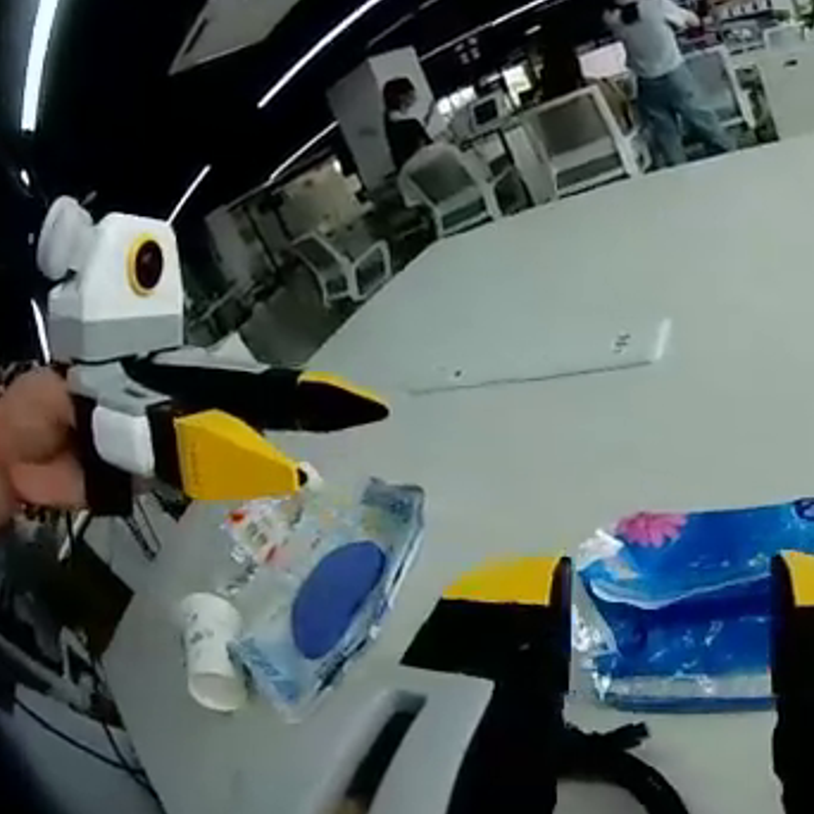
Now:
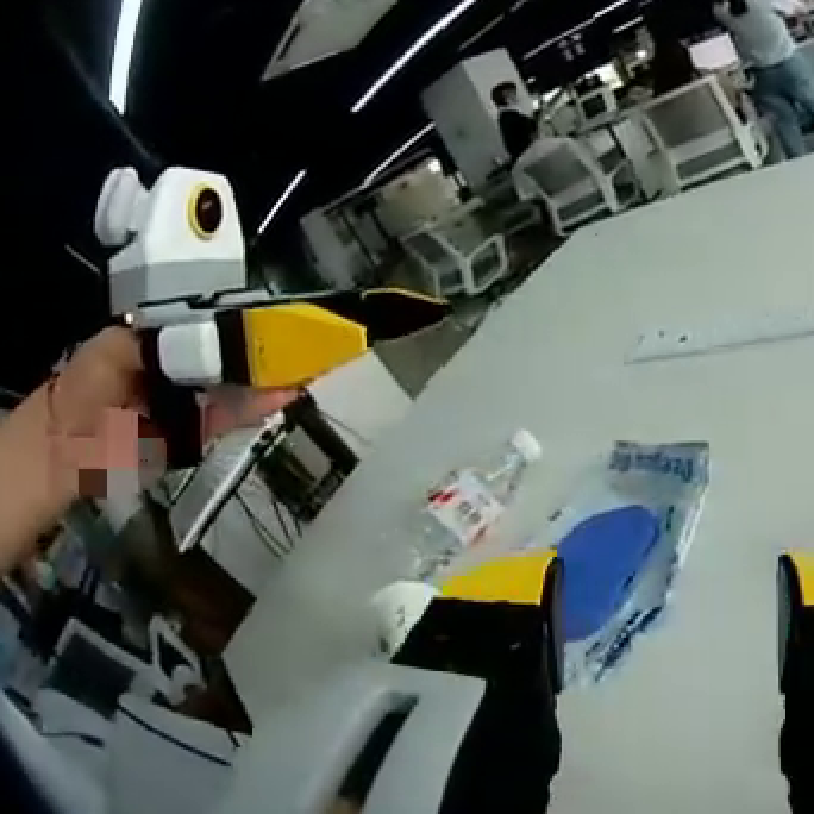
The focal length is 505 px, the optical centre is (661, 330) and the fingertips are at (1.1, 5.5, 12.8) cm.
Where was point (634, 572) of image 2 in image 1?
[357, 604]
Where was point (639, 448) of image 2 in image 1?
[382, 486]
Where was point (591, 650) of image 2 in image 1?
[319, 669]
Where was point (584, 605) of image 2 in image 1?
[320, 629]
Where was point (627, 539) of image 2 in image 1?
[358, 572]
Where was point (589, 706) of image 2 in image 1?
[312, 719]
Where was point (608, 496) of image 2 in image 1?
[356, 529]
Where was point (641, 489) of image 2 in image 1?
[376, 525]
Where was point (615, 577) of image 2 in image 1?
[344, 607]
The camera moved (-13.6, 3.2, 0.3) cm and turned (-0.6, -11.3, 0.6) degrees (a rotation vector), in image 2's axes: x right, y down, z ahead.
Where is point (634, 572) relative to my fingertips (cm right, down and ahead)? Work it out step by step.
Match in image 1: (357, 604)
Lens distortion: too large to triangulate
Depth by eye ≈ 29.8 cm
Right of the camera ≈ -1.8 cm
Down from the camera ≈ 15.6 cm
From the fingertips = (right, down, depth) - fingertips = (-1.8, 15.6, 29.8) - (1.1, 5.5, 12.8) = (-2.9, 10.1, 17.0) cm
Between the fingers? no
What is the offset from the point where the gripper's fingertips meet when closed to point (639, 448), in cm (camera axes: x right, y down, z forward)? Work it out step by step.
Match in image 1: (382, 486)
Lens distortion: too large to triangulate
Depth by eye ≈ 38.5 cm
Right of the camera ≈ -1.8 cm
Down from the camera ≈ 9.2 cm
From the fingertips = (right, down, depth) - fingertips = (-1.8, 9.2, 38.5) - (1.1, 5.5, 12.8) = (-2.9, 3.7, 25.7) cm
Between the fingers? no
